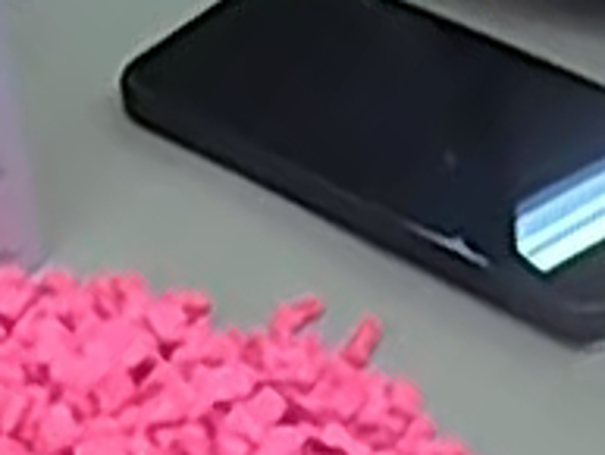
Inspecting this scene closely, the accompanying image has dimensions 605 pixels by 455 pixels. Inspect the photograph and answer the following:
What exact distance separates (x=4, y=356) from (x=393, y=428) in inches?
3.48

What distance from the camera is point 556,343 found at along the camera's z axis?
18.36 inches

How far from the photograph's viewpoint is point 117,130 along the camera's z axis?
538 mm

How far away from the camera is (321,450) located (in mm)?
427

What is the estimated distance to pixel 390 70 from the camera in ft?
1.77

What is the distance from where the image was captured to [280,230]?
506 mm

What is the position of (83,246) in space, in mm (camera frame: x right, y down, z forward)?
(-58, 5, 522)

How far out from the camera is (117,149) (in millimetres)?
535

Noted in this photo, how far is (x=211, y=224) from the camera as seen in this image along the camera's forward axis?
1.688 ft

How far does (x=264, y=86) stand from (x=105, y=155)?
0.05 m

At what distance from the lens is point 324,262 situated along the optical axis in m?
0.50

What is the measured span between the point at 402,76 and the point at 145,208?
80 mm

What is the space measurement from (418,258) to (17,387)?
11.2 cm

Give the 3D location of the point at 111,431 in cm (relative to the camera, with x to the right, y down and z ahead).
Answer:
(-4.1, 4.4, 42.3)

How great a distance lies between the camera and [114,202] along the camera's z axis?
1.728 feet

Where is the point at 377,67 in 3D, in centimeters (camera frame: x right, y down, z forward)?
(2.1, -4.4, 54.2)
